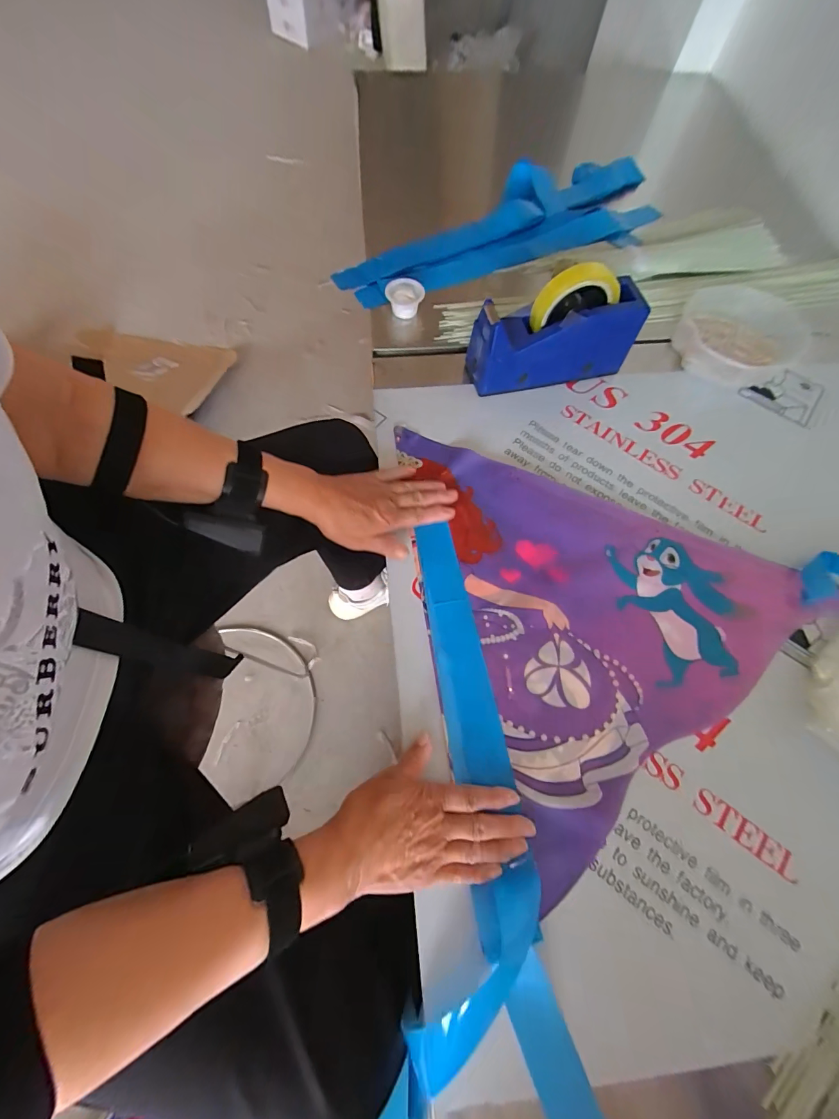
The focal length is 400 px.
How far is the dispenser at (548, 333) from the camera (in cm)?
49.9
